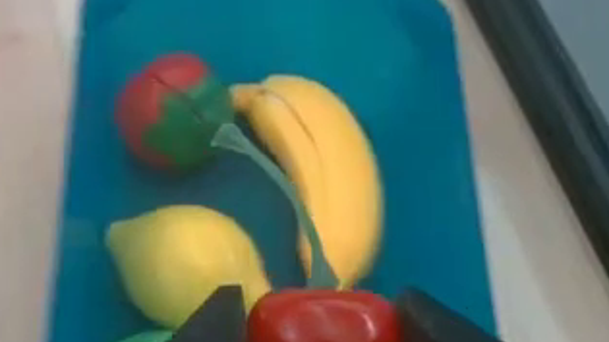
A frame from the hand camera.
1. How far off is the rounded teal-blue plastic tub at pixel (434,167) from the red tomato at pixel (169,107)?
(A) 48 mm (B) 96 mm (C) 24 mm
(B)
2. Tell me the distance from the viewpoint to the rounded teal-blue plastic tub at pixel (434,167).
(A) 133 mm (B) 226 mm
(B)
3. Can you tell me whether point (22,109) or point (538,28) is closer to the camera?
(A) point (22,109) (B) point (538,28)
(A)
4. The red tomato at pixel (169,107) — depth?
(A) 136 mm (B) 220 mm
(B)
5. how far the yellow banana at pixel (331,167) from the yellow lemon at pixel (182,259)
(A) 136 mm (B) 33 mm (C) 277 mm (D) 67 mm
(D)
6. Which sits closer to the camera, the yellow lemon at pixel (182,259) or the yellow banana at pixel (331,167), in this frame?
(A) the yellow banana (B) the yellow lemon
(B)
